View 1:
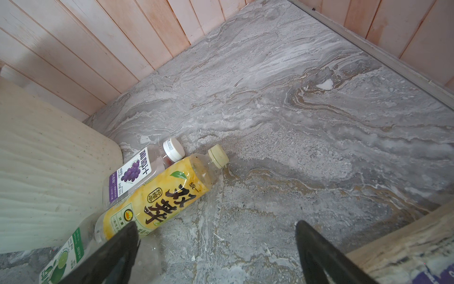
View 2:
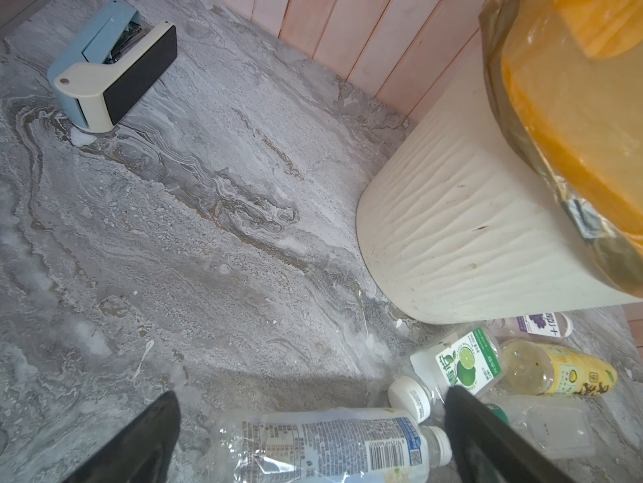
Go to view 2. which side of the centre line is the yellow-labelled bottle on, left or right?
Right.
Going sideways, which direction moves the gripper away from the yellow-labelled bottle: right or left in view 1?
Right.
